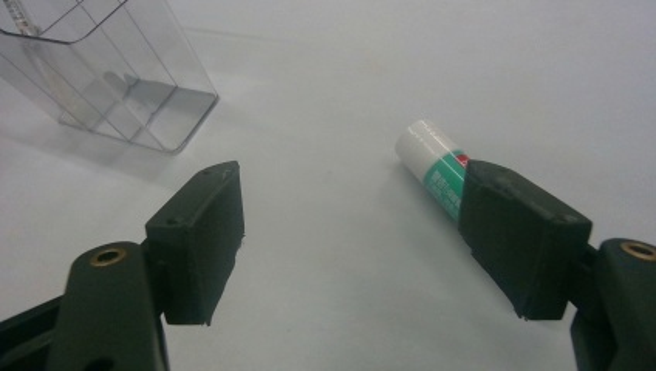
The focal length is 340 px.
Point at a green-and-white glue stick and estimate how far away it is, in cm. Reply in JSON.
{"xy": [435, 159], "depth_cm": 16.2}
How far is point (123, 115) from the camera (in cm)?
19.6
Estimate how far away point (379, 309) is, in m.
0.152
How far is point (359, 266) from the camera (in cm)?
16.4
